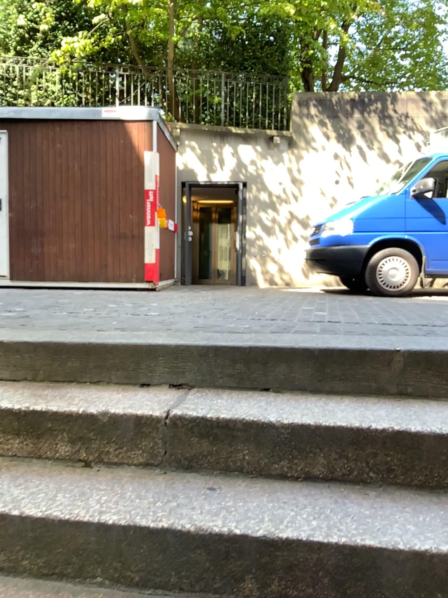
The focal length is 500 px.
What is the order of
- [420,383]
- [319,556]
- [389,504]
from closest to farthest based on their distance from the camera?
[319,556] < [389,504] < [420,383]

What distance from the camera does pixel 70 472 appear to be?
146cm

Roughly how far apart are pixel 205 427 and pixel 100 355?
1.88 feet

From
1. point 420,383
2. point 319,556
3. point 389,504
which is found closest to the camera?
point 319,556

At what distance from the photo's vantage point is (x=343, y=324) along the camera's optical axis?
216cm

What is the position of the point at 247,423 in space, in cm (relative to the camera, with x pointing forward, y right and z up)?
(142, 6, -36)

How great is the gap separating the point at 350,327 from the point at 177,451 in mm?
967

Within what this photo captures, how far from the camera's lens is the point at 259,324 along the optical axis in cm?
226

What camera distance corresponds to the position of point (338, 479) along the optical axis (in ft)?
4.55

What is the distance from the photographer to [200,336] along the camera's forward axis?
195cm

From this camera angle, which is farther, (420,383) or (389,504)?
(420,383)

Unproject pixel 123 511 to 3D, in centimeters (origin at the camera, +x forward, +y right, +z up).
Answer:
(124, -25, -53)

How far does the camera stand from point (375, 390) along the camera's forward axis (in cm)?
164

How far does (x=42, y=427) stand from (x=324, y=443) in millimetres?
851

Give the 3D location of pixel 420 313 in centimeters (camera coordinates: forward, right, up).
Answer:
(241, 94, -8)

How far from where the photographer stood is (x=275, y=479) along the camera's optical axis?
1.41m

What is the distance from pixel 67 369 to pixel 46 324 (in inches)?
21.0

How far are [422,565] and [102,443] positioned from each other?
0.91m

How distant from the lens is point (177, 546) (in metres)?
1.16

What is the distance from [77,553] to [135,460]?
0.33 meters

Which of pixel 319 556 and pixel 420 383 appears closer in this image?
pixel 319 556

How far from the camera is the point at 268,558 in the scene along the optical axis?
113cm
